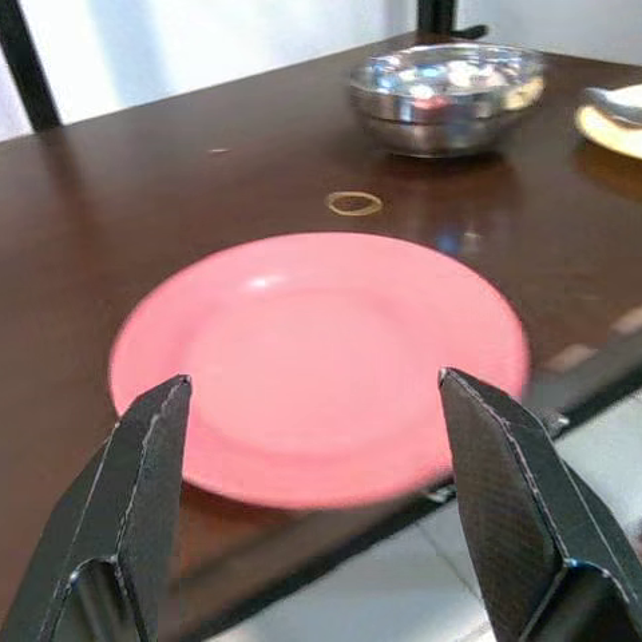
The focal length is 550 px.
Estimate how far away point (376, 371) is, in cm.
25.9
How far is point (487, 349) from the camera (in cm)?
24.8
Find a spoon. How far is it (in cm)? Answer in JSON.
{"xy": [622, 113], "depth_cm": 44.4}
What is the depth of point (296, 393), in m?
0.26
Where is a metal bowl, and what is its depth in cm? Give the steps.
Position in the image: (423, 114)
Edge pixels: (354, 106), (539, 94)
Size in pixels = √((539 - 354)² + (106 - 94)²) = 185 px
Physical size ≈ 14.0 cm
Depth = focal length × physical size / size in pixels = 550 × 14.0 / 185 = 41.6 cm
